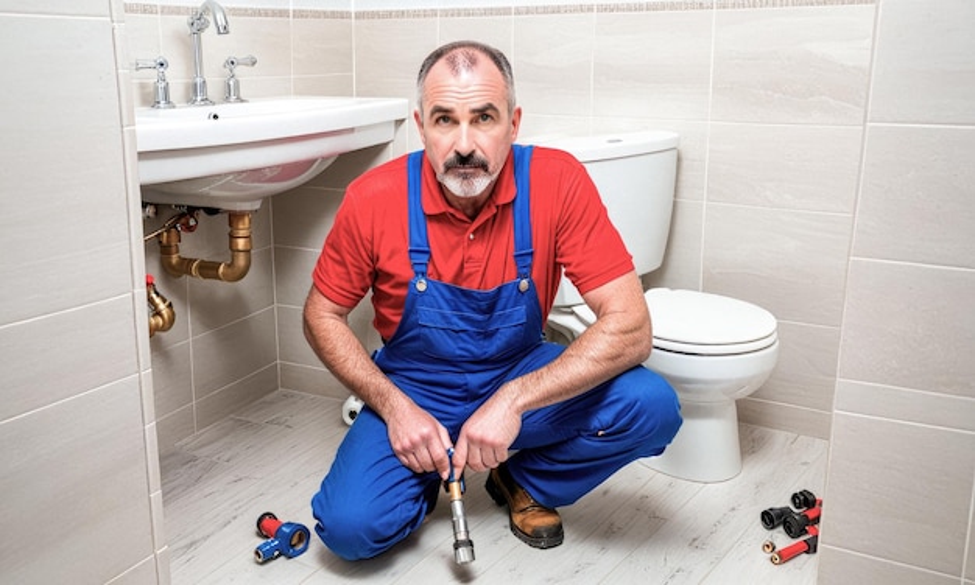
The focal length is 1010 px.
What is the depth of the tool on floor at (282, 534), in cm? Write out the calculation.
Edges: (256, 533), (310, 533)
Physical span ~ 10.3 cm
Span in pixels = 310 - 256 = 54 px
Depth = focal length * physical span / span in pixels = 1010 * 10.3 / 54 = 192.6 cm
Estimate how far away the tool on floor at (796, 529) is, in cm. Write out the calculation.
Edges: (794, 492), (793, 559)
Physical span ~ 13.4 cm
Span in pixels = sqrt((794 - 793)**2 + (559 - 492)**2) = 67 px
Depth = focal length * physical span / span in pixels = 1010 * 13.4 / 67 = 202.0 cm
